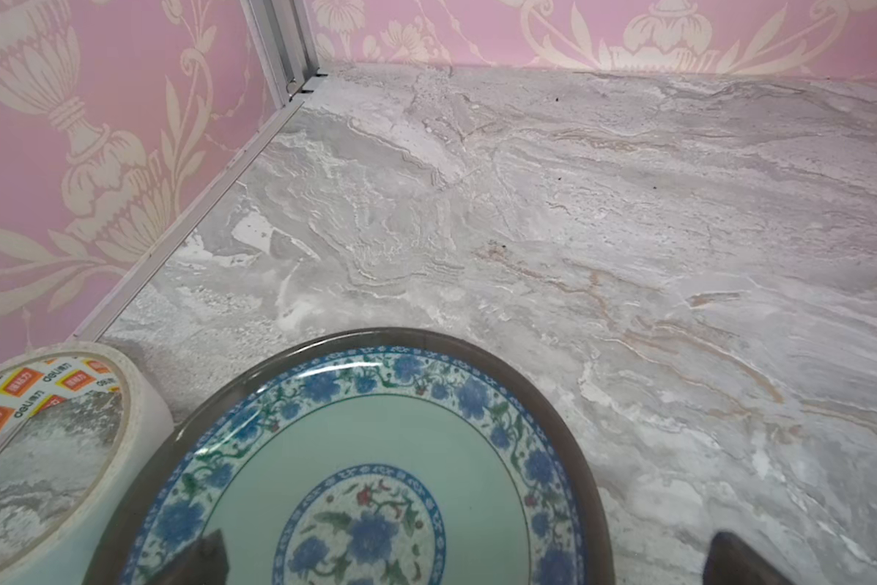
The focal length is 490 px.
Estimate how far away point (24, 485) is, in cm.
18.3
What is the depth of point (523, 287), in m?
0.233
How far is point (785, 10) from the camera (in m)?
0.356
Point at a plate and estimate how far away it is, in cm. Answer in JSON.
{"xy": [384, 471], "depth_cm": 17.4}
